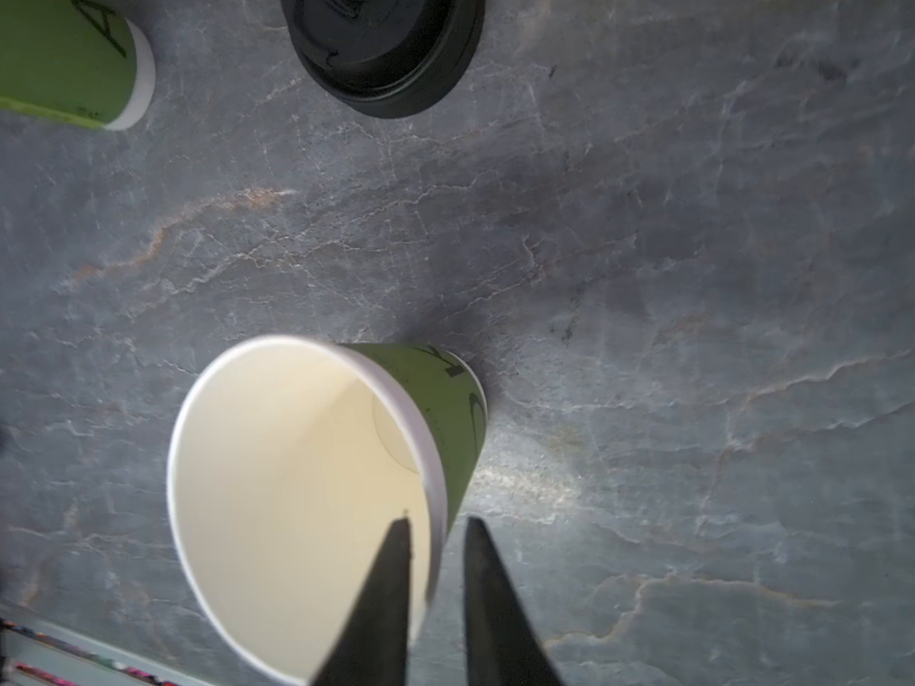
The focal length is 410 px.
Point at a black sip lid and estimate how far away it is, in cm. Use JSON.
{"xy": [384, 21], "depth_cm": 16.6}
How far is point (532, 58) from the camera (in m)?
0.19
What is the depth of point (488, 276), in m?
0.20
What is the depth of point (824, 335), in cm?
17.2
